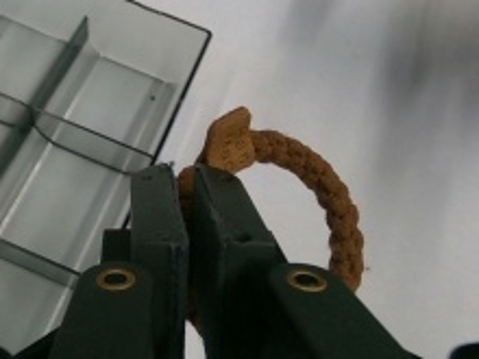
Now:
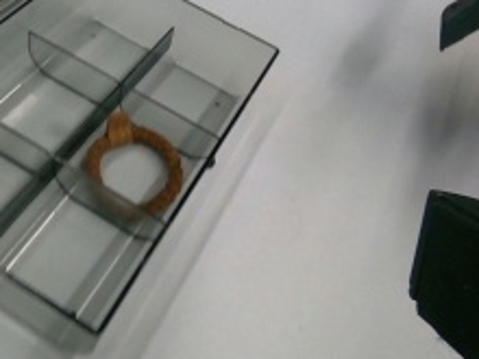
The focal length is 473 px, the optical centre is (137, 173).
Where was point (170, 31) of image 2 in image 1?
[85, 21]
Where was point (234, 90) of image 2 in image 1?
[170, 77]
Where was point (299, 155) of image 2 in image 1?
hidden
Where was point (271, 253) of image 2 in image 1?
hidden
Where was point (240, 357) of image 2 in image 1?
out of view
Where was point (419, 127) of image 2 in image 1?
[384, 81]
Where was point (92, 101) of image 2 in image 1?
[5, 123]
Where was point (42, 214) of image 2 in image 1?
out of view
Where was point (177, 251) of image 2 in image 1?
hidden
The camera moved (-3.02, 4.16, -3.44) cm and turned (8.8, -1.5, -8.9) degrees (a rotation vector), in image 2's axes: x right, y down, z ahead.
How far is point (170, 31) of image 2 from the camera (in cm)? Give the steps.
Match in image 1: (85, 21)
Lens distortion: small
With the camera's turn undone = (85, 21) rotated by (-8.8, 1.5, 8.9) degrees = (117, 93)
Disparity in y = 93 - 31 = 62 px
Pixels from centre = 93 - 173 = -80 px
Depth = (focal length * move down - pixels from centre * move ahead) / disparity = (473 * 4.16 - (-80) * (-3.44)) / 62 = (1967.68 - 275.2) / 62 = 1692.48 / 62 = 27.3 cm
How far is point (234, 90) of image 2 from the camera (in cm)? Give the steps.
Match in image 1: (170, 77)
Lens distortion: small
With the camera's turn undone = (170, 77) rotated by (-8.8, 1.5, 8.9) degrees = (190, 158)
Disparity in y = 158 - 90 = 68 px
Pixels from centre = 158 - 173 = -15 px
Depth = (focal length * move down - pixels from centre * move ahead) / disparity = (473 * 4.16 - (-15) * (-3.44)) / 68 = (1967.68 - 51.6) / 68 = 1916.08 / 68 = 28.2 cm
